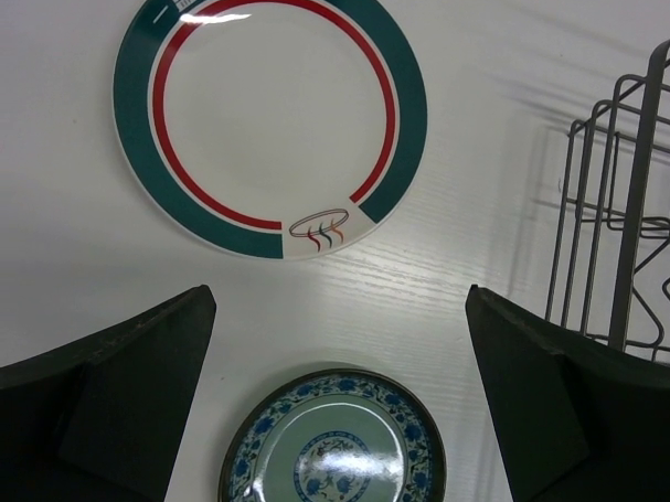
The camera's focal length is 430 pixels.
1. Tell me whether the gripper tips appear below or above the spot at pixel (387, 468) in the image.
Above.
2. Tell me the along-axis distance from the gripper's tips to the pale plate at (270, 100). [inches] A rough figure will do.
Approximately 7in.
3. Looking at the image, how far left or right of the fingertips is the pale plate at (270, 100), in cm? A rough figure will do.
5cm to the left.
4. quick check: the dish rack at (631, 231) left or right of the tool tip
Right.
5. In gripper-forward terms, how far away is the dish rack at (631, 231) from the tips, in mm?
Approximately 68mm.
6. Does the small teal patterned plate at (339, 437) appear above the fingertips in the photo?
No.
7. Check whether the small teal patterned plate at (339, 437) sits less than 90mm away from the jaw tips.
No.
